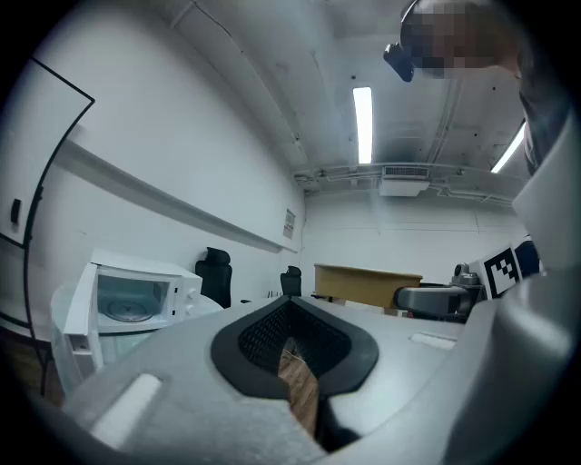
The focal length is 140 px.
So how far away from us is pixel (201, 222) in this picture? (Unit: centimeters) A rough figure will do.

131

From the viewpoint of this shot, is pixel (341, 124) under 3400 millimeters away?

yes

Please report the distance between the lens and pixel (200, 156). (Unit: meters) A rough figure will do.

1.09

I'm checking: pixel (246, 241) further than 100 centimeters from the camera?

yes

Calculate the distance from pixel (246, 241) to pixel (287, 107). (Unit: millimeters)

2065

